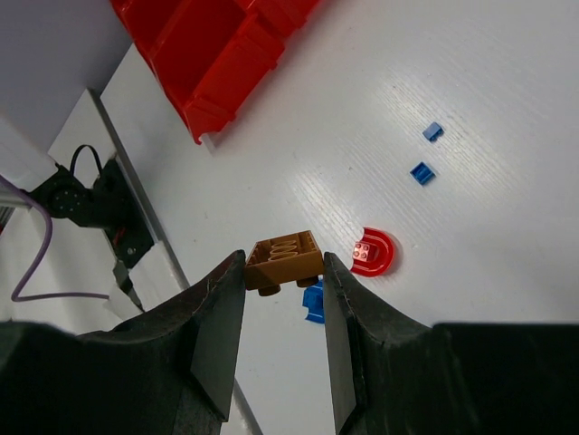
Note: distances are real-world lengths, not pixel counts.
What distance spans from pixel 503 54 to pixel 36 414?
0.39 meters

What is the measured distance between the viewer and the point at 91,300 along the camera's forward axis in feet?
2.12

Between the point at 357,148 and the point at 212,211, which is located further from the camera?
the point at 212,211

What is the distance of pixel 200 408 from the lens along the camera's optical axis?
0.08 m

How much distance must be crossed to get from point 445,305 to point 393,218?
95 mm

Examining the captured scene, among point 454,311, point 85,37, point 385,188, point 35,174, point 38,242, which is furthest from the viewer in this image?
point 38,242

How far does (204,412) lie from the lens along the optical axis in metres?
0.09

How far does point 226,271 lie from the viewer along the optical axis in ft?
0.38

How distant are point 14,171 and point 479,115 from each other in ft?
1.76

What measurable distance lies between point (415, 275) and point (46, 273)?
0.76 meters

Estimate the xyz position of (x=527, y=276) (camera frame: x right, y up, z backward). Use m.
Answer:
(0.193, -0.051, -0.293)

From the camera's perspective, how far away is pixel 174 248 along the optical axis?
53.2 centimetres

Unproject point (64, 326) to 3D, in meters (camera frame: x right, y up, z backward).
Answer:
(-0.453, -0.217, -0.686)

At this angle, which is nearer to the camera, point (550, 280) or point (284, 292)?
point (550, 280)

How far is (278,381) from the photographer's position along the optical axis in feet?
1.35

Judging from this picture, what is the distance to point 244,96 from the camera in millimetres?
476

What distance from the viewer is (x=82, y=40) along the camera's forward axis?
2.118 ft

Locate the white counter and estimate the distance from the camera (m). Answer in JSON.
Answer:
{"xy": [452, 72], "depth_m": 0.342}

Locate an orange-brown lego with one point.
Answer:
(288, 252)
